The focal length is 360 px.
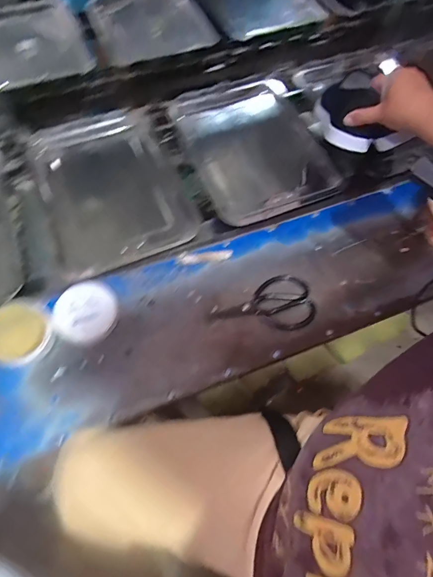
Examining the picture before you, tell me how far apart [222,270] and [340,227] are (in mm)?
270

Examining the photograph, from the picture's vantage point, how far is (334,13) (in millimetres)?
1121

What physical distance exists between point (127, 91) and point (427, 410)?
1.266 m

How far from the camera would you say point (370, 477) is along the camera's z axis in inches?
8.99

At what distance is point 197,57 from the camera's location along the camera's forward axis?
3.310 ft

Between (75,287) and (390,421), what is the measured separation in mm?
523

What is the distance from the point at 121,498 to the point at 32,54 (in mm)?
1084

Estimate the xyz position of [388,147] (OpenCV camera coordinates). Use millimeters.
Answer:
(286, -235, 597)

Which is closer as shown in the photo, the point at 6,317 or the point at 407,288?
the point at 6,317

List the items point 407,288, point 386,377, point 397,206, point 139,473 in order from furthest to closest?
point 397,206
point 407,288
point 139,473
point 386,377

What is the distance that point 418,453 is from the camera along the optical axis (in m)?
0.217

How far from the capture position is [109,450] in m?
0.478

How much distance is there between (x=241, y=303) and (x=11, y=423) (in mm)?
414

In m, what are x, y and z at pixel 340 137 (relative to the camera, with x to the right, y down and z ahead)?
(0.204, -0.247, 0.589)

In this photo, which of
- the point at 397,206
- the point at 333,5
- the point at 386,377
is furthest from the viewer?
the point at 333,5

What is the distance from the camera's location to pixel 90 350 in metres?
0.596

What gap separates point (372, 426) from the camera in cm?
24.6

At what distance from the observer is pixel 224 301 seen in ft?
2.134

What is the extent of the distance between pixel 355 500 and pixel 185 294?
0.459 metres

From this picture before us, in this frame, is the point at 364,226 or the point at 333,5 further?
the point at 333,5

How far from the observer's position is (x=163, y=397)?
58.0 cm

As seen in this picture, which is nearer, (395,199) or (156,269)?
(156,269)

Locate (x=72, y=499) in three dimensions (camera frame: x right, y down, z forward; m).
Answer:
(-0.187, 0.272, 0.465)
